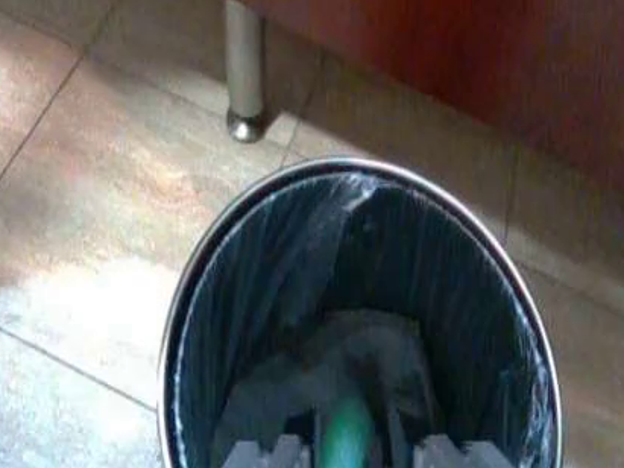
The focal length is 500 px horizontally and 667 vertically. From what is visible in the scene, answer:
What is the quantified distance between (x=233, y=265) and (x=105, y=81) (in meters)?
0.446

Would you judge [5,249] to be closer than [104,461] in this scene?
No

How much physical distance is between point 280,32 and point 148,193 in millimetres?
267

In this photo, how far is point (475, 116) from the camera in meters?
0.459

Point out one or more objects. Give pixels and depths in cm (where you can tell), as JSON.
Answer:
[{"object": "tiny green bottle", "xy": [345, 447]}, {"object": "bin", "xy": [222, 294], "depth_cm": 32.3}]

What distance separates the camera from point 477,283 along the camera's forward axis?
1.090 ft

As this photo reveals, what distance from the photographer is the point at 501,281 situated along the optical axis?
1.024 feet

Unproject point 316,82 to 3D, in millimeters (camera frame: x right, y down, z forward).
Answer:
(6, -159, 707)

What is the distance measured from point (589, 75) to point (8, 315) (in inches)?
23.23

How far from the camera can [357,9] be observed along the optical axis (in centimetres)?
44.1

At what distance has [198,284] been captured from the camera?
28.6 cm

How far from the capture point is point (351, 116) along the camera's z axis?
2.267 ft

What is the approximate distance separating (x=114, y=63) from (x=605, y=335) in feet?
2.270

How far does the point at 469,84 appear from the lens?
0.442 meters

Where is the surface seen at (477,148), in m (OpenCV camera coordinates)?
(0.232, -0.090, 0.692)

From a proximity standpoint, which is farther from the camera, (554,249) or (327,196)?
(554,249)

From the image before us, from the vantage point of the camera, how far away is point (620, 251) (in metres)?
0.649

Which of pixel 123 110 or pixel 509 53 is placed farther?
pixel 123 110
